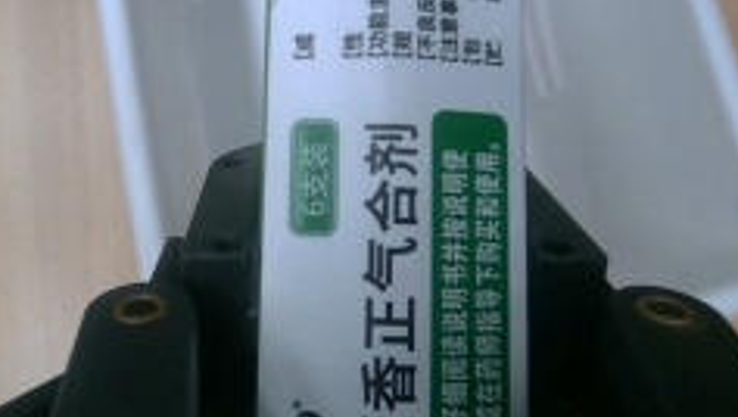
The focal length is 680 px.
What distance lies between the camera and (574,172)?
0.335 meters

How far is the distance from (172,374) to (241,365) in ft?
0.058

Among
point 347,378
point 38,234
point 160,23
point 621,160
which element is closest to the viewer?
point 347,378

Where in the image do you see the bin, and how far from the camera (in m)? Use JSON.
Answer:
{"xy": [664, 63], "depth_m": 0.352}

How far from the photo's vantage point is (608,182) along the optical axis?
13.26 inches

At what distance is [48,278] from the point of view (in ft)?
0.948

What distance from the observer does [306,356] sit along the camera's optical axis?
68mm

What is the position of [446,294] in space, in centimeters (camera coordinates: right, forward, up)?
(0.8, 7.0, -0.9)

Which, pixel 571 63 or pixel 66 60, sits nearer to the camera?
pixel 66 60

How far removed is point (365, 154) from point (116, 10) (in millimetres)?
286

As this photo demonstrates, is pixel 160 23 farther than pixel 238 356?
Yes

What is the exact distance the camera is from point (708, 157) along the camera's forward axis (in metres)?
0.347

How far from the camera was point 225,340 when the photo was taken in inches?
3.04

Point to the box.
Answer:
(393, 1)

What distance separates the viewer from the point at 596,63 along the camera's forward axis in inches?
13.63

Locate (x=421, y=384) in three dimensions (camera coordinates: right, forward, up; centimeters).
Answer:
(0.5, 6.8, -1.7)

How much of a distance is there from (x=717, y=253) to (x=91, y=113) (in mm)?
302

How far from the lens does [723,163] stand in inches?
13.69

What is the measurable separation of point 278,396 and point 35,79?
0.288 m
